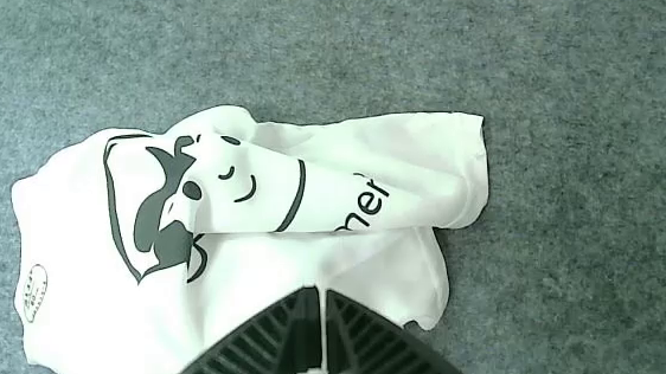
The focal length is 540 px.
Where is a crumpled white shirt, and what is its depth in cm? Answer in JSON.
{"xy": [211, 236], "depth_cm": 25.6}
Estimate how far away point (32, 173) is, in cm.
35.0
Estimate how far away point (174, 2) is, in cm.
36.3
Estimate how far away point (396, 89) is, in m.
0.329
